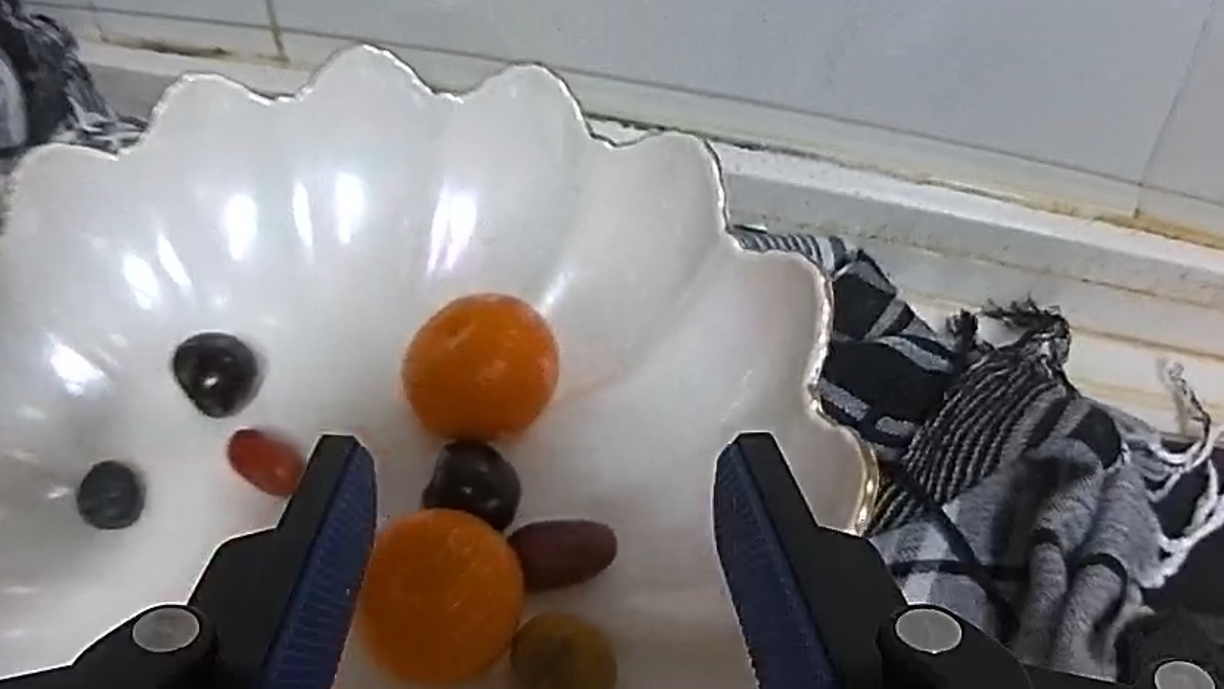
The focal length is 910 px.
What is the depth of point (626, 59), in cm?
31.6
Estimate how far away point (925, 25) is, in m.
0.270
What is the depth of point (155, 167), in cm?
30.0
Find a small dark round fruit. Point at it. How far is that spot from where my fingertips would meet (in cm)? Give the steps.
Where the fingertips would meet: pixel (551, 461), depth ≈ 12.9 cm
Small dark round fruit: pixel (477, 477), depth ≈ 24.1 cm
Forward = object depth - fingertip depth = 24.1 - 12.9 = 11.2 cm
Right of the fingertips ≈ -1.9 cm
Down from the fingertips ≈ 3.6 cm
Total distance = √(forward² + right² + down²) = √(11.2² + (-1.9)² + 3.6²) = 11.9 cm
